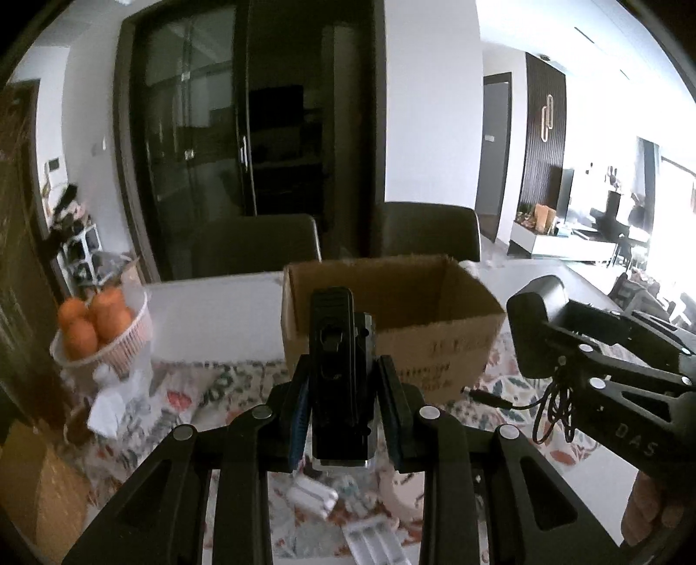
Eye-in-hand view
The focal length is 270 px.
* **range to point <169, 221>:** 54.1 inches.
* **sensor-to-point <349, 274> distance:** 13.4 inches.
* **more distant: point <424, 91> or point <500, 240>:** Point <500, 240>.
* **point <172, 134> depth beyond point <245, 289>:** 20.2 inches.
